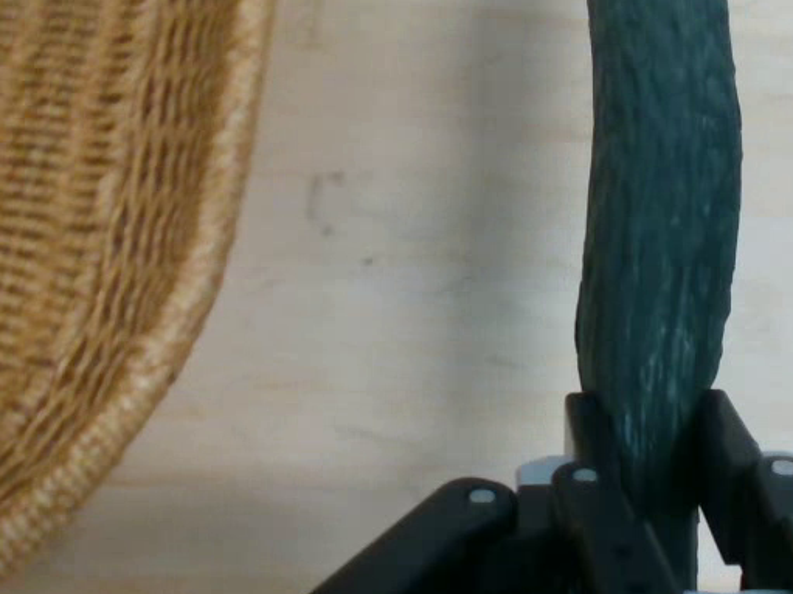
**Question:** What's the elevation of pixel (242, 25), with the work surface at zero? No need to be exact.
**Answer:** 8 cm.

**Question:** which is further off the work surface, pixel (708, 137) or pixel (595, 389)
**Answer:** Pixel (708, 137).

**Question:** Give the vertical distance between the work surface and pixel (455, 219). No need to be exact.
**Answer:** 0 cm.

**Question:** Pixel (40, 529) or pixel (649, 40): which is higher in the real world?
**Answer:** Pixel (649, 40).

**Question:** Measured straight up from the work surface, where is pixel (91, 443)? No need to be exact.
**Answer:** 8 cm.

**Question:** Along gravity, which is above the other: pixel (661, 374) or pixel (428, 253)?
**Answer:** Pixel (661, 374).

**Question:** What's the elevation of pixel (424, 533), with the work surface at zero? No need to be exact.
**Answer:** 14 cm.

